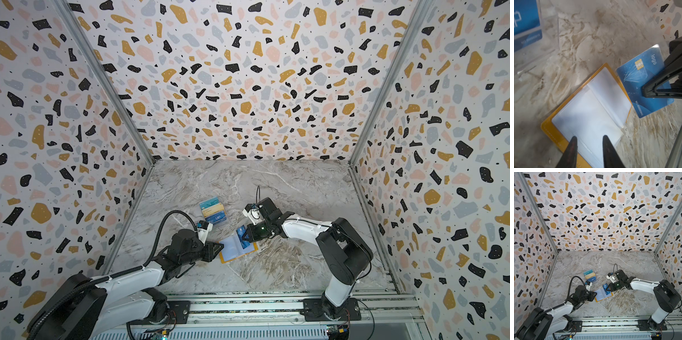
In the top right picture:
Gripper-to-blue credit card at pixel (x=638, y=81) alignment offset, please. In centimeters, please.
6.5 cm right / 4.0 cm up
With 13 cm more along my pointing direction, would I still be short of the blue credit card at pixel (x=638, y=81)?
No
